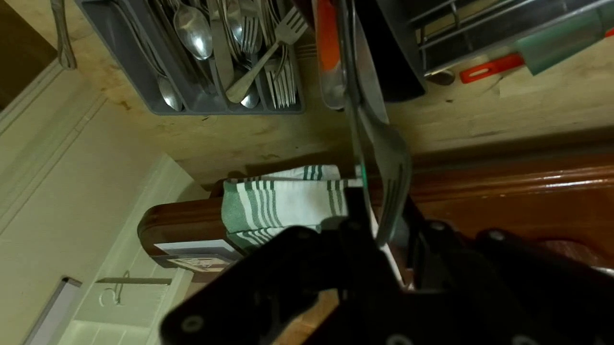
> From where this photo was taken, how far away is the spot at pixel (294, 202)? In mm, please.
502
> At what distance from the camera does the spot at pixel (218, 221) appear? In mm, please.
582
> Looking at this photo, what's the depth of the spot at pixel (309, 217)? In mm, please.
501
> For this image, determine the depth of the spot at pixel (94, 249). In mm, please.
1724
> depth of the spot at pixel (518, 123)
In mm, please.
504
